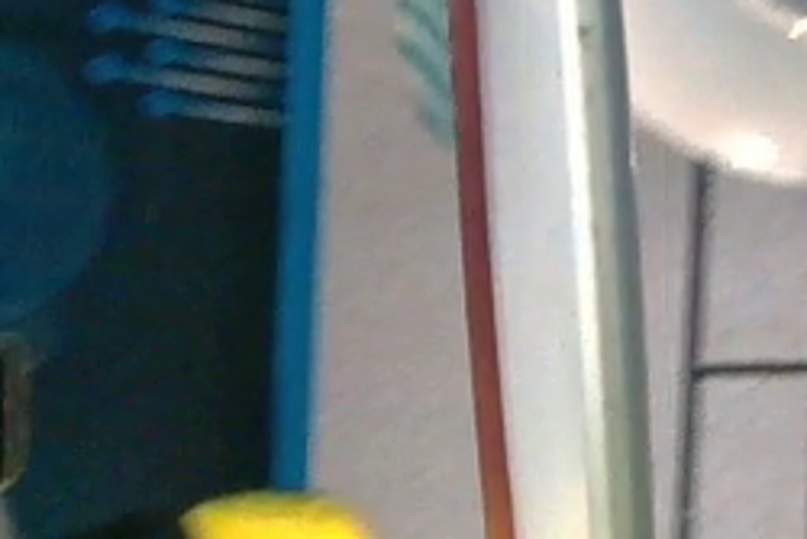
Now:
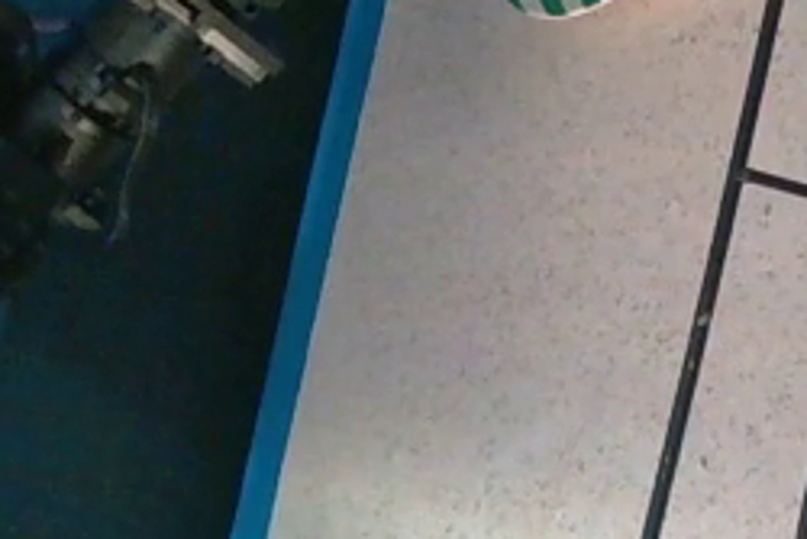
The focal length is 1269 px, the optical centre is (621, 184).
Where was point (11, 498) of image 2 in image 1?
out of view
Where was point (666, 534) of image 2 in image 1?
out of view
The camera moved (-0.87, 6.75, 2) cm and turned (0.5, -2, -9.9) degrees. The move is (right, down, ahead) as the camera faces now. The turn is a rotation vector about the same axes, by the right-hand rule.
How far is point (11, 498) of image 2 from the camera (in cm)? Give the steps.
Match in image 1: out of view, so can't triangulate
Depth ~ 77.1 cm
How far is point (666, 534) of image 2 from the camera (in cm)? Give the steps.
Match in image 1: out of view, so can't triangulate
Depth ~ 51.5 cm
